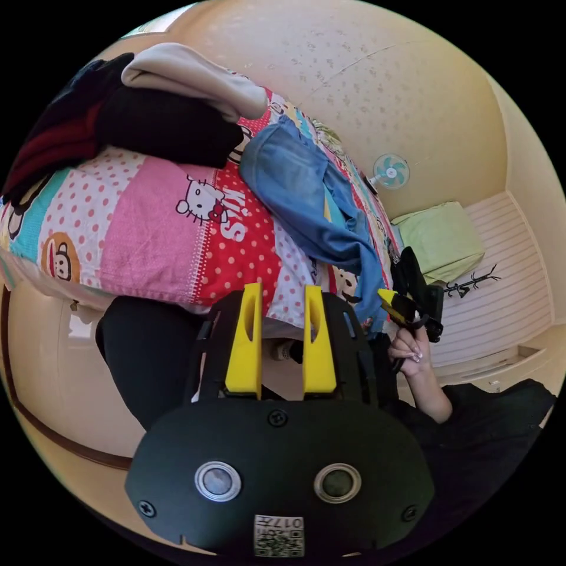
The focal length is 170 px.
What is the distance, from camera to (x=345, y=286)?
385 mm

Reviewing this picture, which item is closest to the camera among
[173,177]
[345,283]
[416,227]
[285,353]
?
[173,177]

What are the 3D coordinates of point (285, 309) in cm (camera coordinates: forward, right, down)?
(26.7, 0.0, 3.2)

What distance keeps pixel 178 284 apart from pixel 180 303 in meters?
0.033

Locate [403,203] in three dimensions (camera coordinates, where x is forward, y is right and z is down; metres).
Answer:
(1.664, 1.535, -1.118)

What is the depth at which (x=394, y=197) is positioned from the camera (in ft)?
5.301

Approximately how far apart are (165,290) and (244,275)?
4.14 inches

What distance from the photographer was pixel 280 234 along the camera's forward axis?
0.277 metres

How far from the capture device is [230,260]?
20.9cm

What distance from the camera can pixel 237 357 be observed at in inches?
2.84

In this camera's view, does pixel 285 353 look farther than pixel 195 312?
Yes

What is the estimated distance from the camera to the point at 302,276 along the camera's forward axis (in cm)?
29.2

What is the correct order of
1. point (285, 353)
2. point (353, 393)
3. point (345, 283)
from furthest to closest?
point (285, 353) > point (345, 283) > point (353, 393)

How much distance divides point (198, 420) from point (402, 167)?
1815mm

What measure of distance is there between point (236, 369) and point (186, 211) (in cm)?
20.4

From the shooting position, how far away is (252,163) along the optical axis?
25.1 centimetres

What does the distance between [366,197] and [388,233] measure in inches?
12.50

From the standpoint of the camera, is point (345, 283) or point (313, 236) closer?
point (313, 236)

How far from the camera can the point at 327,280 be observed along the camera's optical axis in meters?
0.340

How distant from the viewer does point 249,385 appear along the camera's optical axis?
0.062 m

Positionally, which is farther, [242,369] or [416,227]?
[416,227]

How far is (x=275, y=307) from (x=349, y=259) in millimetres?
157

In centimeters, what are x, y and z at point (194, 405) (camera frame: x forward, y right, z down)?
(4.6, -3.3, 4.2)
